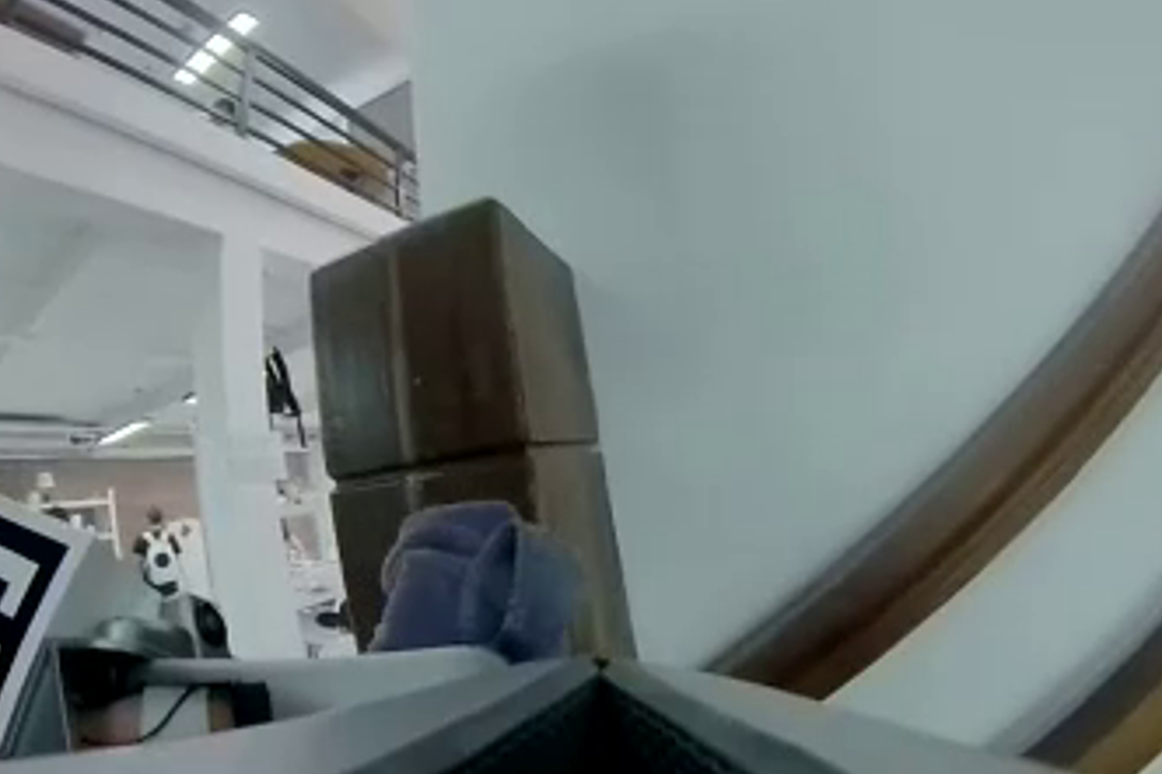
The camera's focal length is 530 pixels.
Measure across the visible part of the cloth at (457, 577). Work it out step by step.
Real size ~ 6.8 cm
Opposite edges: (383, 570), (582, 590)
Apparent size = sqrt((582 - 383)**2 + (590 - 570)**2) = 200 px
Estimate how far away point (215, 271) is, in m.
1.945
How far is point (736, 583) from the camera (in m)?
0.382
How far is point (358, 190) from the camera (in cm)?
333.9
